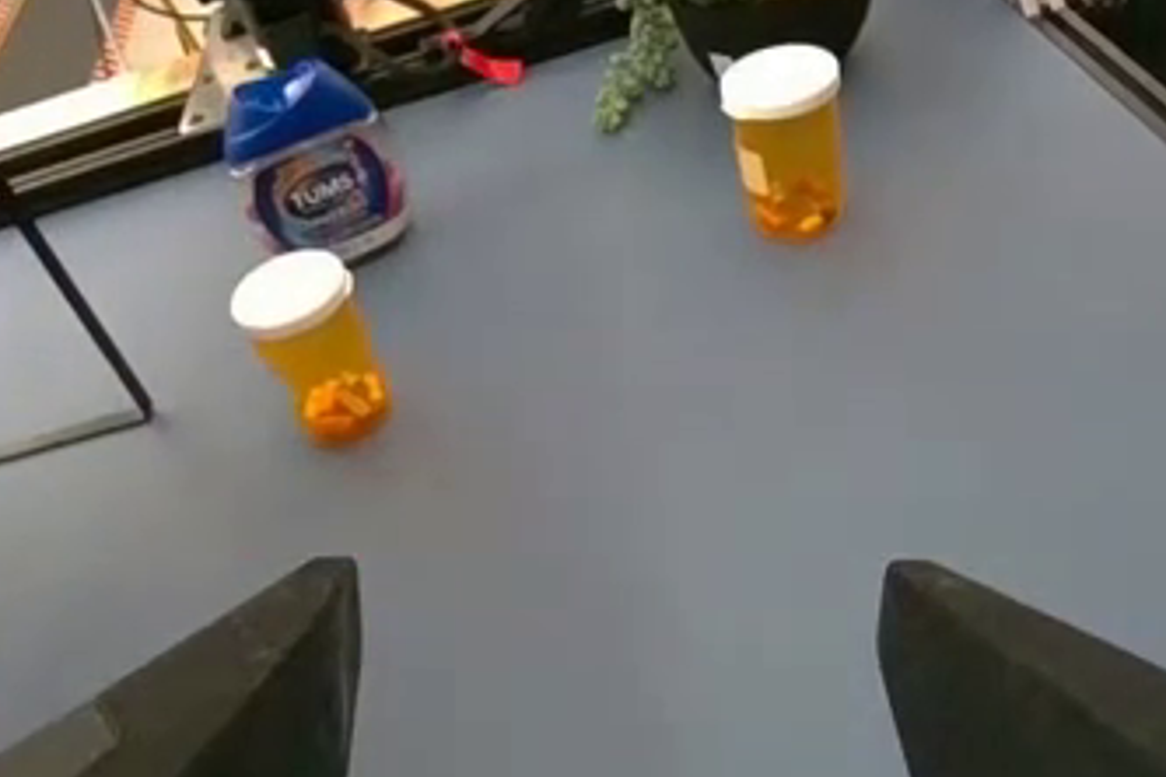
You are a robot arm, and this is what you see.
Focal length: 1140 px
width (the bottle seen at (306, 152)): 6 cm
the bottle seen at (306, 152) or the white cap seen at (779, 82) in front: the white cap
